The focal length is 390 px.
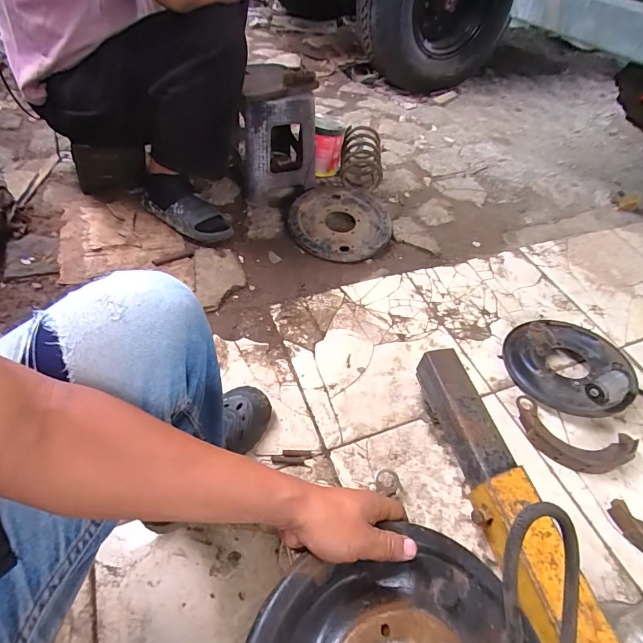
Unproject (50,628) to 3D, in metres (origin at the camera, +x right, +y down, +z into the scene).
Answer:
(-0.214, 0.242, 0.311)

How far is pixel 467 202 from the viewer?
4.465ft

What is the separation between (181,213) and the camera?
105.4cm

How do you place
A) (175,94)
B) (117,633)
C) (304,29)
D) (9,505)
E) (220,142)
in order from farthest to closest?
(304,29) > (220,142) > (175,94) > (117,633) > (9,505)

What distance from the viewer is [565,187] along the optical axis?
142.3 centimetres

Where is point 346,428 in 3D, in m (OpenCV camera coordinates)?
(0.051, 0.213, 0.787)

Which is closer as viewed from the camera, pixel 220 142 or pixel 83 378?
pixel 83 378

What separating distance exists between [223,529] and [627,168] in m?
1.89

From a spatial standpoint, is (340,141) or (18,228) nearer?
(18,228)

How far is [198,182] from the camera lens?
123.6 centimetres

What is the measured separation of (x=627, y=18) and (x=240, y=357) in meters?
1.17

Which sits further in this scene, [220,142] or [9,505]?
[220,142]

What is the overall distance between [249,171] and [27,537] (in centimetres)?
104.7

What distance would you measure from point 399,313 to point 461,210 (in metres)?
0.54

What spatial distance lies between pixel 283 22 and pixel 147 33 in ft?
5.57

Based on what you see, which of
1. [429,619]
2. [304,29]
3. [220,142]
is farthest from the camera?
[304,29]

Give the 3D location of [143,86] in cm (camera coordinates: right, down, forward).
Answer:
(-36.1, -47.7, 80.1)

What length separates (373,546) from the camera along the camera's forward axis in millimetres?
339

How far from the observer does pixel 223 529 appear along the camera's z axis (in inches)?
25.64

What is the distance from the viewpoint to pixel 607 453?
30.65 inches

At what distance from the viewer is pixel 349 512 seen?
1.125 ft

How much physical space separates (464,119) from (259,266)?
1290 millimetres

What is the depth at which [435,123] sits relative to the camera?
172.4cm
